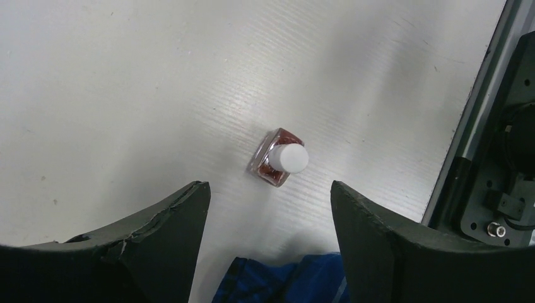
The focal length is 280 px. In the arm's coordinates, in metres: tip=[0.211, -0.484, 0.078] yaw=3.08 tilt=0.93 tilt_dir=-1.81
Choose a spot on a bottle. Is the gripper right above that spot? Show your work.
Bottle: at (279, 160)
Spot straight below the gripper: (252, 181)
Error right in the image ≈ 0.005 m
Error up in the image ≈ 0.015 m
Image right, in the arm's axes = (cos(yaw), sin(yaw)) = (cos(3.08), sin(3.08)) = (-0.998, 0.062)
Image up, in the arm's axes = (-sin(yaw), cos(yaw)) = (-0.062, -0.998)
Move = error right × image right + error up × image up = 0.005 × (-0.998, 0.062) + 0.015 × (-0.062, -0.998) = (-0.006, -0.015) m
Target = tip + move = (0.211, -0.484) + (-0.006, -0.015) = (0.205, -0.499) m
Distance to move = √((-0.006)² + (-0.015)²) = 0.016 m
Lined up (within 0.02 m)? 0.016 < 0.02, so yes
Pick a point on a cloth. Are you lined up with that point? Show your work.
Cloth: at (307, 281)
Spot straight below the gripper: (252, 181)
Error right in the image ≈ 0.031 m
Error up in the image ≈ -0.062 m
Image right, in the arm's axes = (cos(yaw), sin(yaw)) = (cos(3.08), sin(3.08)) = (-0.998, 0.062)
Image up, in the arm's axes = (-sin(yaw), cos(yaw)) = (-0.062, -0.998)
Move = error right × image right + error up × image up = 0.031 × (-0.998, 0.062) + (-0.062) × (-0.062, -0.998) = (-0.027, 0.064) m
Target = tip + move = (0.211, -0.484) + (-0.027, 0.064) = (0.184, -0.420) m
Distance to move = √((-0.027)² + 0.064²) = 0.069 m
Lined up (within 0.02 m)? 0.069 ≥ 0.02, so no
